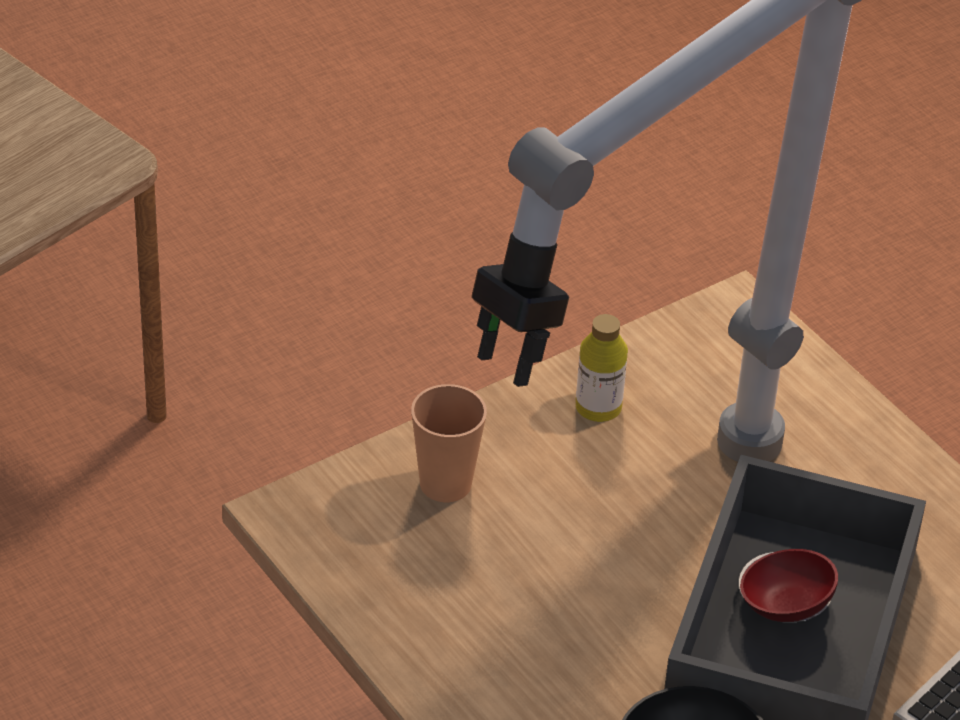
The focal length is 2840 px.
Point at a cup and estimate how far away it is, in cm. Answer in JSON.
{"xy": [447, 439], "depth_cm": 295.8}
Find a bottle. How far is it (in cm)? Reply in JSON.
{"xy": [601, 371], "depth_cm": 308.6}
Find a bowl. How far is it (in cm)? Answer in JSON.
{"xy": [789, 584], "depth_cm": 294.1}
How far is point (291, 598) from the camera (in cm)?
295.5
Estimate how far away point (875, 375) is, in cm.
412.5
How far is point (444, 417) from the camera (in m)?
3.04
